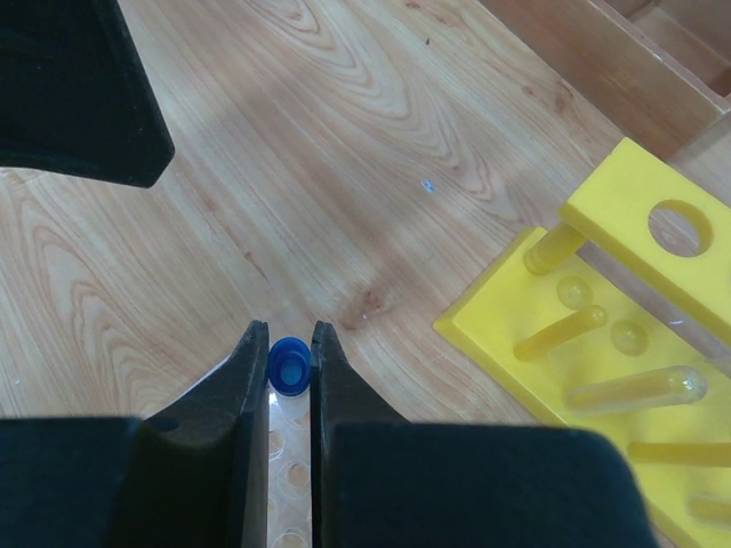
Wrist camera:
real distance the surface at (423,418) to the surface at (464,296) (centimeters) = 6.4
measured depth of the surface at (423,418) (centimeters) = 24.0
the surface at (61,375) or the surface at (685,284) in front = surface at (685,284)
straight-line distance the surface at (672,288) to the surface at (444,31) (centimeters) = 22.4
